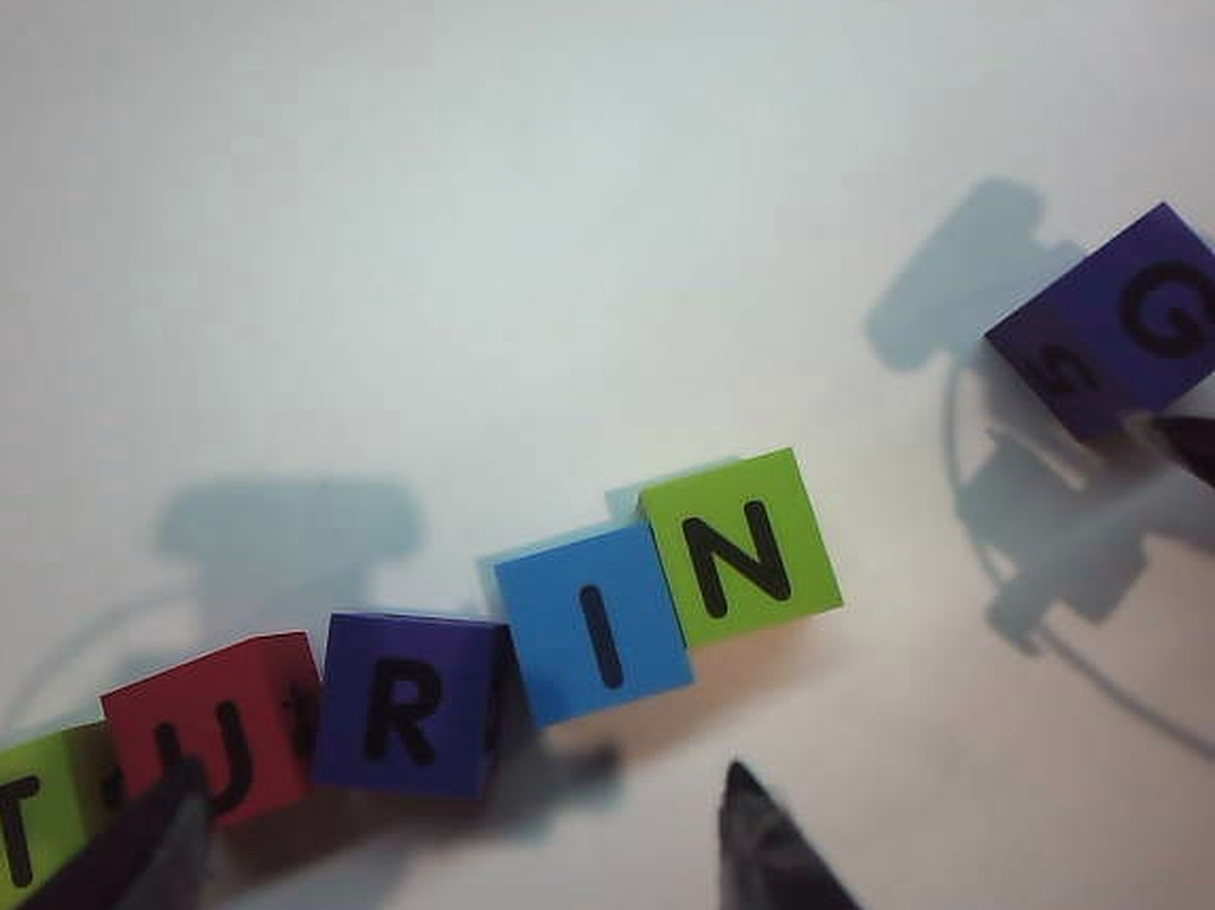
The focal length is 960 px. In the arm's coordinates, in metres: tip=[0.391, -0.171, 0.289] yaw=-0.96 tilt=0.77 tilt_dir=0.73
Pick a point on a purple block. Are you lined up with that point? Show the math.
Purple block: pixel (412, 684)
Spot straight below the gripper: (593, 714)
Offset right in the image ≈ -0.054 m
Offset up in the image ≈ 0.006 m
Image right, in the arm's axes = (cos(yaw), sin(yaw)) = (cos(-0.96), sin(-0.96)) = (0.574, -0.819)
Image up, in the arm's axes = (-sin(yaw), cos(yaw)) = (0.819, 0.574)
Move = offset right · image right + offset up · image up = -0.054 · (0.574, -0.819) + 0.006 · (0.819, 0.574) = (-0.026, 0.048) m
Target = tip + move = (0.391, -0.171) + (-0.026, 0.048) = (0.365, -0.123) m
Distance to move = √((-0.026)² + 0.048²) = 0.055 m
Lined up (within 0.02 m)? 0.055 ≥ 0.02, so no
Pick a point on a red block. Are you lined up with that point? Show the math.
Red block: pixel (236, 707)
Spot straight below the gripper: (593, 714)
Offset right in the image ≈ -0.099 m
Offset up in the image ≈ 0.000 m
Image right, in the arm's axes = (cos(yaw), sin(yaw)) = (cos(-0.96), sin(-0.96)) = (0.574, -0.819)
Image up, in the arm's axes = (-sin(yaw), cos(yaw)) = (0.819, 0.574)
Move = offset right · image right + offset up · image up = -0.099 · (0.574, -0.819) + 0.000 · (0.819, 0.574) = (-0.057, 0.081) m
Target = tip + move = (0.391, -0.171) + (-0.057, 0.081) = (0.334, -0.090) m
Distance to move = √((-0.057)² + 0.081²) = 0.099 m
Lined up (within 0.02 m)? 0.099 ≥ 0.02, so no
